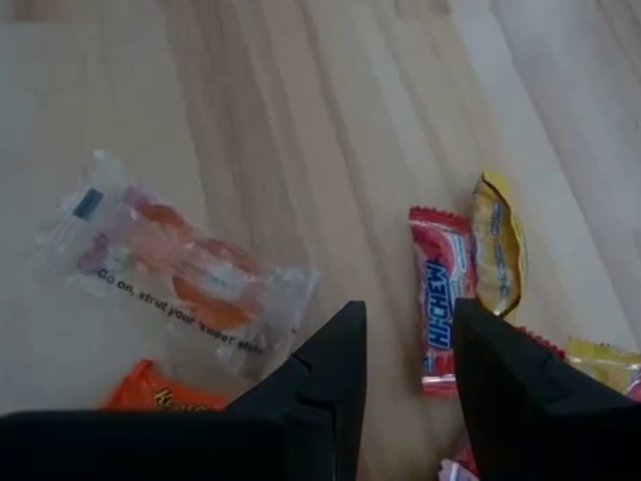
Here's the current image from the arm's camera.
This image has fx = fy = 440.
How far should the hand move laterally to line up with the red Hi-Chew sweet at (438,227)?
right 1.7 centimetres
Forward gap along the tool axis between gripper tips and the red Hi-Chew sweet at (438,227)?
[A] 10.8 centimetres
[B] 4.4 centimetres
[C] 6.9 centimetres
[B]
